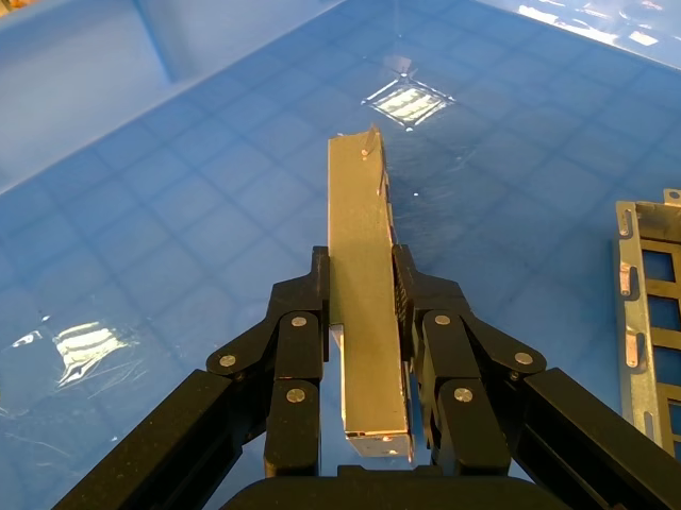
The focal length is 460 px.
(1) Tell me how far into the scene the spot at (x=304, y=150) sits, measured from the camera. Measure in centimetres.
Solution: 25.4 cm.
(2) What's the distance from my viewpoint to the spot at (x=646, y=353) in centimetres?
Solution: 14.5 cm.
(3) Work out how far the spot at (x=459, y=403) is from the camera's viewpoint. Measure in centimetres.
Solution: 9.2 cm.
